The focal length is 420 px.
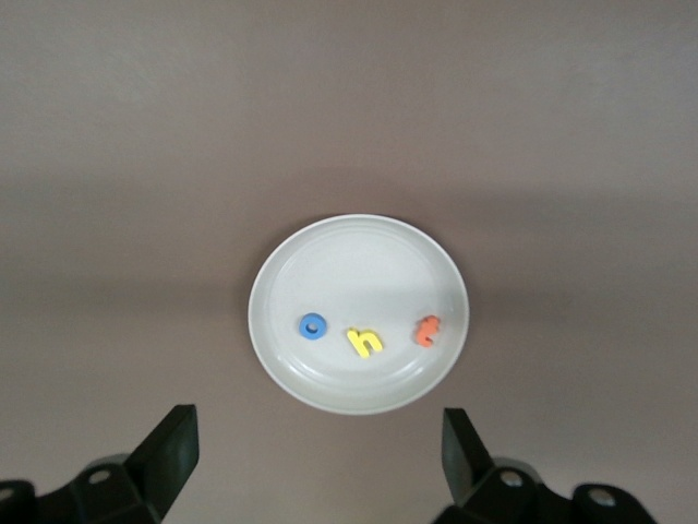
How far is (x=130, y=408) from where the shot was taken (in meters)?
0.435

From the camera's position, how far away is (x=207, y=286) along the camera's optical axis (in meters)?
0.394

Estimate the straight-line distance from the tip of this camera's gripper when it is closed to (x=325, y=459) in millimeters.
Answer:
330

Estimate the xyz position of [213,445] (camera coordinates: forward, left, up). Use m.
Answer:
(0.450, 0.149, -0.196)

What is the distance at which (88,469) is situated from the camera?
4.18 inches

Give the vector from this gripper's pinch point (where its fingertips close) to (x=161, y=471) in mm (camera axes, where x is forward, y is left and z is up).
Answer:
(-43, 44, 0)

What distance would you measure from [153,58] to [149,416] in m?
0.344

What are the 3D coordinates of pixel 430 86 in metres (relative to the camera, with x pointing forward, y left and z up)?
(0.340, -0.064, 0.143)

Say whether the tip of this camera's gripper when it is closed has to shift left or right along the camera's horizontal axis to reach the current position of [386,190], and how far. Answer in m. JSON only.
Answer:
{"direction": "right", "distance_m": 0.041}

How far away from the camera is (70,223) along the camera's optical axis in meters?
0.373

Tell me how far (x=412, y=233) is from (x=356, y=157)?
0.262 feet

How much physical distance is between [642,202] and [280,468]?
0.446 metres

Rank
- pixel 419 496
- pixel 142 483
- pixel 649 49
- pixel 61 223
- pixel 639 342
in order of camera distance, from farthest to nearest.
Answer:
pixel 419 496, pixel 639 342, pixel 61 223, pixel 649 49, pixel 142 483

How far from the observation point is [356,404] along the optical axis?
1.371 ft

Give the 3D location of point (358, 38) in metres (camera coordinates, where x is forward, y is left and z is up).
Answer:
(0.329, -0.005, 0.176)

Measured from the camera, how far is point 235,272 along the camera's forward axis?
1.277 ft

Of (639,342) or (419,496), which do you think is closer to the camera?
(639,342)

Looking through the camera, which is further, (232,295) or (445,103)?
(232,295)

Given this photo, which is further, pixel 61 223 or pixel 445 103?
pixel 61 223

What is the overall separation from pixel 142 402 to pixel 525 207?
421mm

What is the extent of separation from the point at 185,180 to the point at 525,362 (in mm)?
364

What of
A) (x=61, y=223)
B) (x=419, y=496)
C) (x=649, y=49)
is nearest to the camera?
(x=649, y=49)

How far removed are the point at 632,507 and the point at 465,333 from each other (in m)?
0.292

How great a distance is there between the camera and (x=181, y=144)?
35.3 centimetres

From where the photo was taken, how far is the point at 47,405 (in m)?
0.434

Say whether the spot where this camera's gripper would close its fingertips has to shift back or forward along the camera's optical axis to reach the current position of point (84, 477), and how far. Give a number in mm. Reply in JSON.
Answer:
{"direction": "back", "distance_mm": 59}

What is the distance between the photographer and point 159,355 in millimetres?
416
